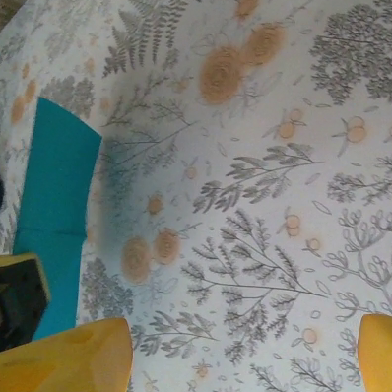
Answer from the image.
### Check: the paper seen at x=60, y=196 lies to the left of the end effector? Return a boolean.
True

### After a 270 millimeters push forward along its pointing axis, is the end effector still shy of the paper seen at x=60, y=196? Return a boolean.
False

